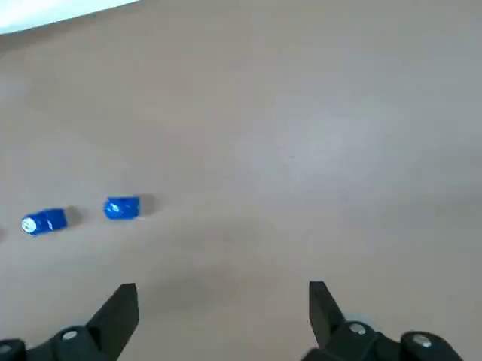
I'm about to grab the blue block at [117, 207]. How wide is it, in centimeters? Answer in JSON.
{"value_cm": 3.0}
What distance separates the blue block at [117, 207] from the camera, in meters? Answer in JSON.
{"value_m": 0.395}
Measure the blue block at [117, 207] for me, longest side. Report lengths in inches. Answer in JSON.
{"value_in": 1.8}
